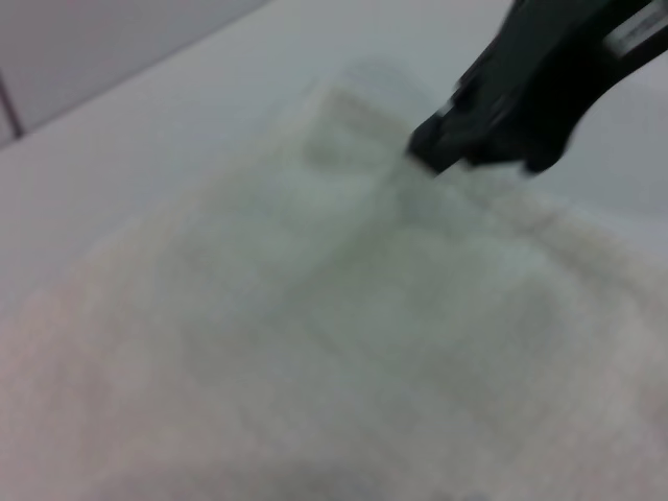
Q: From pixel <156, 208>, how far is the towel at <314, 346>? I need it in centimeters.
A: Around 11.3 centimeters.
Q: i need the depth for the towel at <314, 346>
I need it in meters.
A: Around 0.270 meters.
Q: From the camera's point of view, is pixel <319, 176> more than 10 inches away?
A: Yes.
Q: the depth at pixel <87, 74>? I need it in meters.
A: Around 0.358 meters.
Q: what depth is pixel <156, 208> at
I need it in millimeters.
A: Around 320 millimeters.
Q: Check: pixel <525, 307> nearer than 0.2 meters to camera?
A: No.
